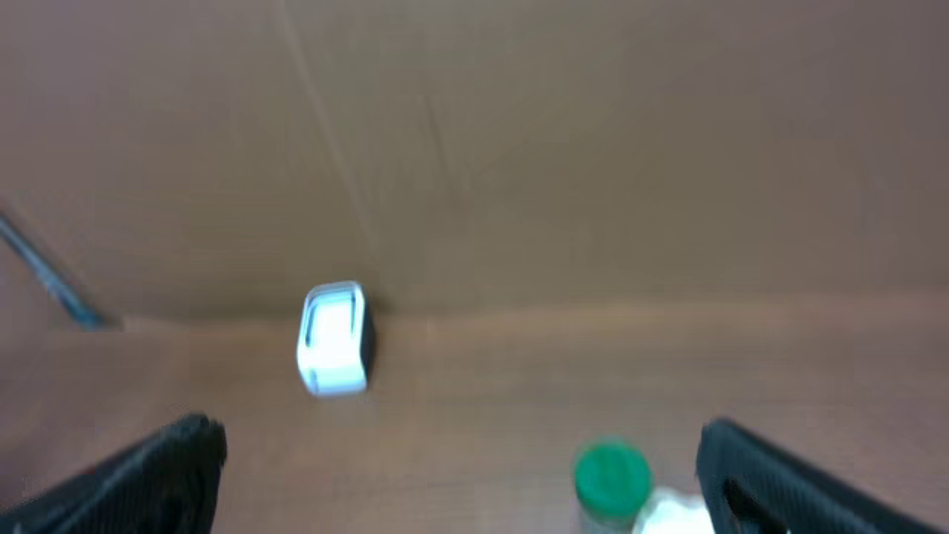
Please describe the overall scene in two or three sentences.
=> The photograph shows a blurry view of a plain brownish surface with a wall or panel of similar colour behind it. A small white object with rounded corners stands near the back, while a round green-topped item and a partly visible white object are at the lower edge. Two dark gripper fingers extend into view from the bottom corners.
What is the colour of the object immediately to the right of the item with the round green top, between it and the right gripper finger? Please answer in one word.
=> White
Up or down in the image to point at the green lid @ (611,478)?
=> The gripper should go down.
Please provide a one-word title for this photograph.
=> Workspace
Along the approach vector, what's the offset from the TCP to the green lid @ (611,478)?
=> 226 millimetres along the approach axis.
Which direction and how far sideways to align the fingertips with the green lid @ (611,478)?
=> For the green lid @ (611,478): 119 millimetres to the right.
